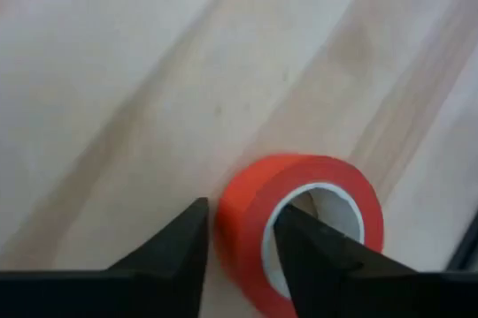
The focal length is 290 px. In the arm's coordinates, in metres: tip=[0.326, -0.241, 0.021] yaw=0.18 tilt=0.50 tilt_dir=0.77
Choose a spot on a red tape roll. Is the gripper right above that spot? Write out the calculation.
Red tape roll: at (282, 175)
Spot straight below the gripper: (242, 212)
Offset right in the picture ≈ 0.003 m
Offset up in the picture ≈ 0.016 m
Picture right, in the arm's axes = (cos(yaw), sin(yaw)) = (cos(0.18), sin(0.18)) = (0.984, 0.179)
Picture up, in the arm's axes = (-sin(yaw), cos(yaw)) = (-0.179, 0.984)
Move = offset right · picture right + offset up · picture up = 0.003 · (0.984, 0.179) + 0.016 · (-0.179, 0.984) = (0.000, 0.016) m
Goal = tip + move = (0.326, -0.241) + (0.000, 0.016) = (0.326, -0.225) m
Distance to move = √(0.000² + 0.016²) = 0.016 m
Lined up (within 0.02 m)? 0.016 < 0.02, so yes
